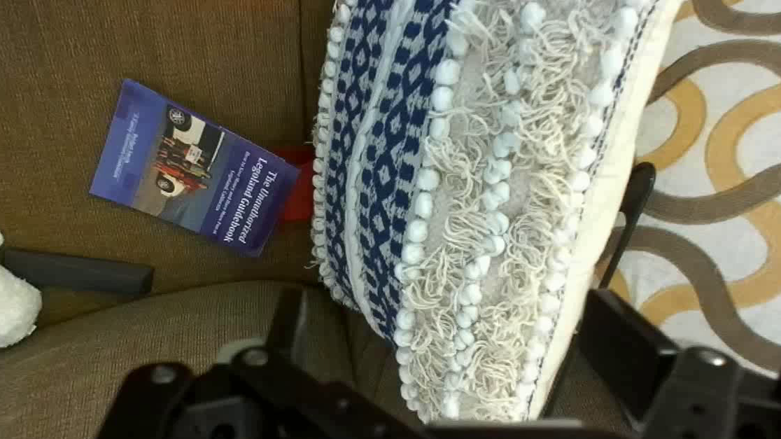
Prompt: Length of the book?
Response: About 9.0 inches.

